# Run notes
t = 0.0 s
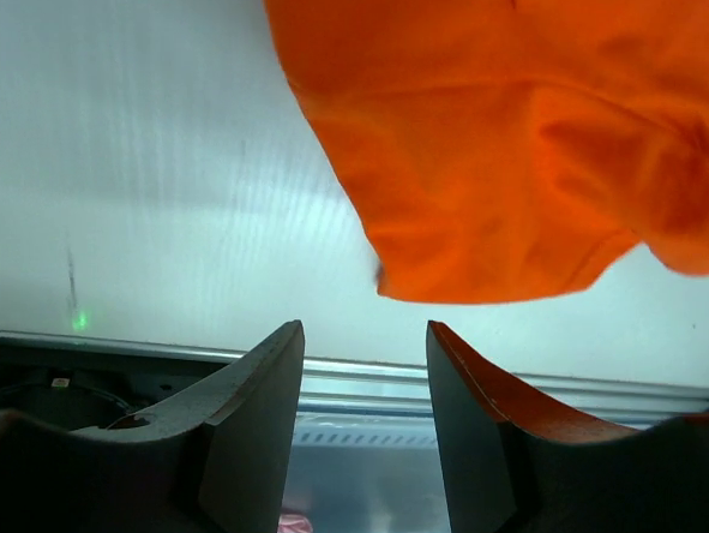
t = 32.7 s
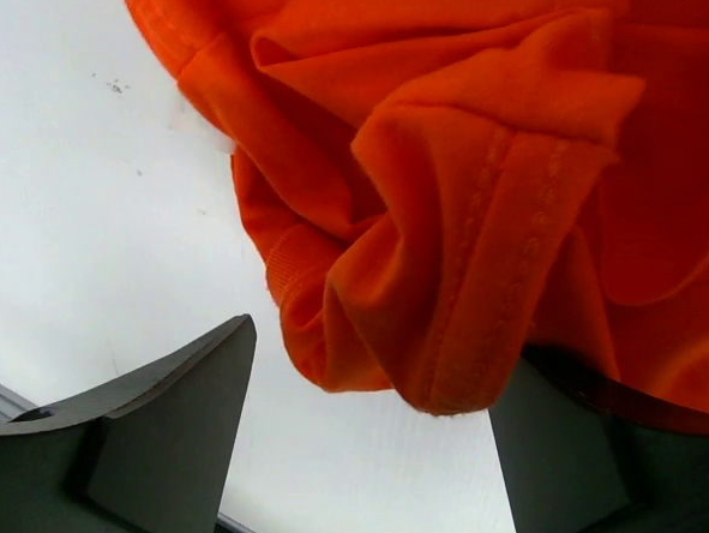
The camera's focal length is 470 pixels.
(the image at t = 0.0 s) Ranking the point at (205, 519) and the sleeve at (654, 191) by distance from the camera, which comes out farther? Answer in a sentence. I think the sleeve at (654, 191).
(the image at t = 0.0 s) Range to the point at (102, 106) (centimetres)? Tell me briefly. About 14.6cm from the camera.
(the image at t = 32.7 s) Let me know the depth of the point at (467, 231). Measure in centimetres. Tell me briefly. Looks like 7.7cm.
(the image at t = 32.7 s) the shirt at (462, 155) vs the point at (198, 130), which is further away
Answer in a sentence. My answer is the point at (198, 130).
